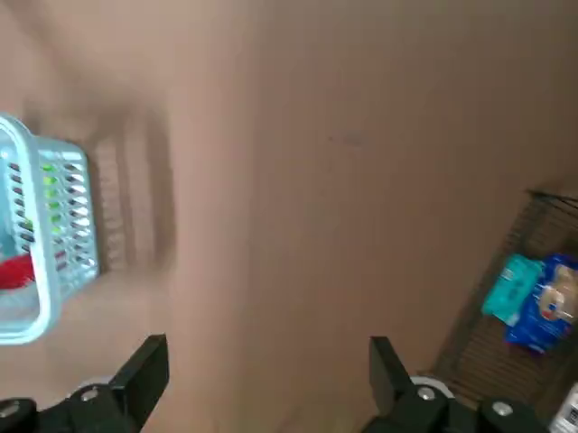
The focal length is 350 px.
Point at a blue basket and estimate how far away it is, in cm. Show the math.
Position in the image: (47, 221)
Edges: (49, 138), (49, 327)
Size in the image = 327 − 138 = 189 px
Real size ≈ 28.1 cm
Distance = focal length × real size / size in the image = 350 × 28.1 / 189 = 52.0 cm
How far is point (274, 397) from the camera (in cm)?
69.4
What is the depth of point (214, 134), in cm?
61.8
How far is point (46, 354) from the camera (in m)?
0.697
